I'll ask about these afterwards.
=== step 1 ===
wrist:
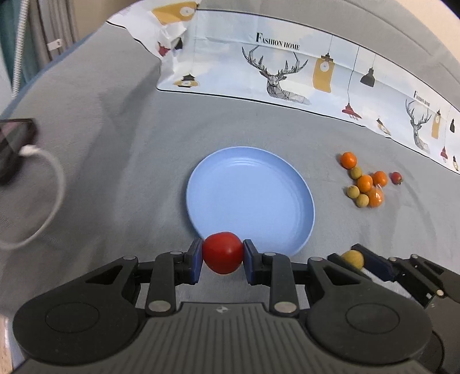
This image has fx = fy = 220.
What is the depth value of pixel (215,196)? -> Pixel (215,196) appears at a camera distance of 321 mm.
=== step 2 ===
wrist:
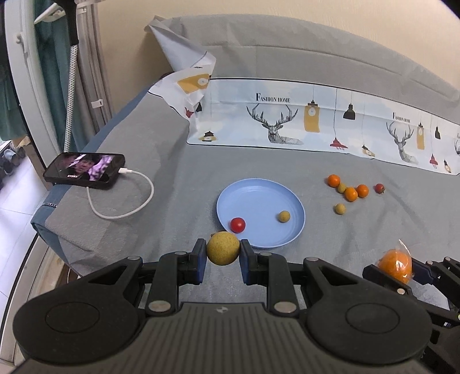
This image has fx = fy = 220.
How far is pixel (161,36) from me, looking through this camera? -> Relative to the camera, pixel (161,36) sits at a depth of 589 mm.
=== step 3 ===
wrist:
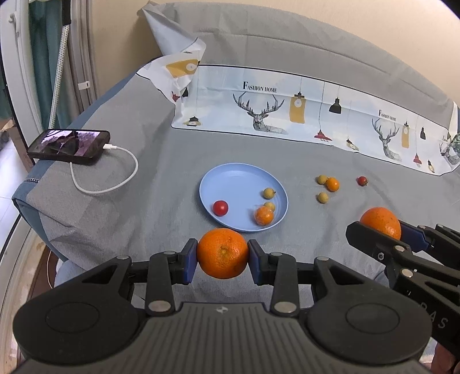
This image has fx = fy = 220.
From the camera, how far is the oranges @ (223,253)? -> Looking through the camera, the oranges @ (223,253) are about 127 mm away.
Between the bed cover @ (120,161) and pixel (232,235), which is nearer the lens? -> Out of pixel (232,235) and the bed cover @ (120,161), closest to the camera is pixel (232,235).
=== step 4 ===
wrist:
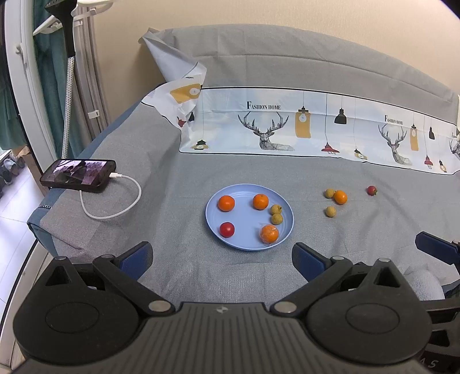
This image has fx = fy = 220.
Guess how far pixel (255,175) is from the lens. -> The distance from the camera to pixel (255,175) is 613 mm.
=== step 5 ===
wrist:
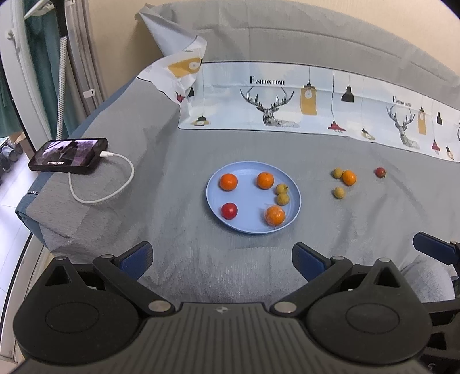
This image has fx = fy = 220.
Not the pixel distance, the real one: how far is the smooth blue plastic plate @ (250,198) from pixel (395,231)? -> The segment joining the smooth blue plastic plate @ (250,198) and pixel (395,231) has a length of 364 mm.
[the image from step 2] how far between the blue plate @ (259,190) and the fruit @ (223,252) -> A straight line from the blue plate @ (259,190) to the fruit @ (223,252) would be 407 mm long.
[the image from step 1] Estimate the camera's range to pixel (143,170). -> The camera is separated from pixel (143,170) by 331 mm.
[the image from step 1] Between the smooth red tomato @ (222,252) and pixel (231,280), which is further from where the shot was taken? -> Of pixel (231,280) and the smooth red tomato @ (222,252), the one sitting further away is pixel (231,280).
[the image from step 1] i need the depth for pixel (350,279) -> The camera sees pixel (350,279) at a depth of 73 mm.
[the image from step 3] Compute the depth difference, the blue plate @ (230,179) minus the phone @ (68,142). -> The depth gap between the phone @ (68,142) and the farther blue plate @ (230,179) is 231 mm.
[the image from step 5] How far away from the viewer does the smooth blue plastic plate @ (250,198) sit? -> The distance from the camera to the smooth blue plastic plate @ (250,198) comes out to 453 mm.
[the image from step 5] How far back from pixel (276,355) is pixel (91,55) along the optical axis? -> Pixel (91,55) is farther from the camera than pixel (276,355) by 669 mm.
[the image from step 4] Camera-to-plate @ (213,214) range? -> From the lens, the plate @ (213,214) is about 481 mm away.
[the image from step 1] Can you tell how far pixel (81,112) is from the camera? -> Relative to the camera, pixel (81,112) sits at a depth of 206 mm.
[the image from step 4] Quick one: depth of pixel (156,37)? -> The scene depth at pixel (156,37) is 624 mm.
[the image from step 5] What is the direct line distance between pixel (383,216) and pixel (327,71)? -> Taking depth into account, pixel (383,216) and pixel (327,71) are 538 mm apart.
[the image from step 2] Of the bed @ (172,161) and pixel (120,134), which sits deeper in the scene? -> Ranking the bed @ (172,161) and pixel (120,134) by depth, the farther comes out as the bed @ (172,161).
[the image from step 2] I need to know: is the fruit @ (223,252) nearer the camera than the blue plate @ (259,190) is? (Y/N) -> Y
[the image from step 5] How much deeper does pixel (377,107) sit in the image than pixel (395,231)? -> Taking pixel (395,231) as the reference, pixel (377,107) is farther away by 272 mm.
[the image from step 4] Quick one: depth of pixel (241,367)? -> Seen from the camera, pixel (241,367) lies at a depth of 37 mm.
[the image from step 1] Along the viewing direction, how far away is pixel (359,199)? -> Measured from the camera, pixel (359,199) is 358 mm away.
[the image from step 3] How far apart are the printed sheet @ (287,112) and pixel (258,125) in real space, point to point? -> The Euclidean distance from the printed sheet @ (287,112) to pixel (258,125) measures 144 mm.
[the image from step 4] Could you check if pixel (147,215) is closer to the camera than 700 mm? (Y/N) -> Y
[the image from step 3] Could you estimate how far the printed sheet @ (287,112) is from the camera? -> Measured from the camera, the printed sheet @ (287,112) is 757 mm away.
